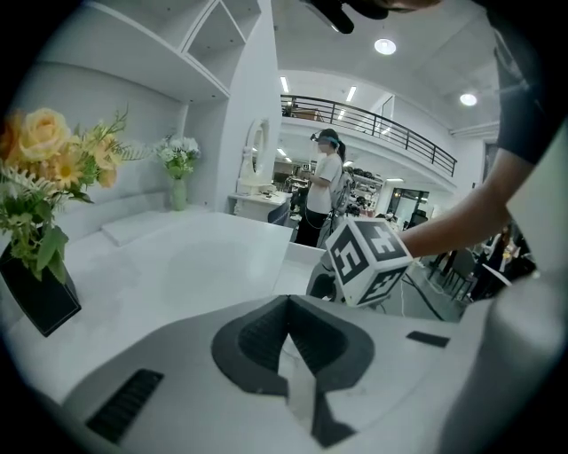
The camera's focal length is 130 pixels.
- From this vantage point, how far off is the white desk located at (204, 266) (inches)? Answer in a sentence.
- Along the camera's viewing axis, the white desk located at (204, 266) is 9.5 inches out.
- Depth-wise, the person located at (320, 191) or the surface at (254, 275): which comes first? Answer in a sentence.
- Measured from the camera, the closer of the person located at (320, 191) and the surface at (254, 275) is the surface at (254, 275).
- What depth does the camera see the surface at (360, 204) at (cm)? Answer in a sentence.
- The distance from the camera to the surface at (360, 204) is 403.2 centimeters.
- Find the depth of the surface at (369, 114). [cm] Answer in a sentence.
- Looking through the camera, the surface at (369, 114) is about 302.8 centimeters away.
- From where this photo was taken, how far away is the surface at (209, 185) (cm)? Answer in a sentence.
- From the lens, the surface at (209, 185) is about 54.4 centimeters away.
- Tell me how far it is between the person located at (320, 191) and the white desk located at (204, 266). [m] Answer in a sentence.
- A straight line from the person located at (320, 191) to the white desk located at (204, 266) would be 1.238 meters long.
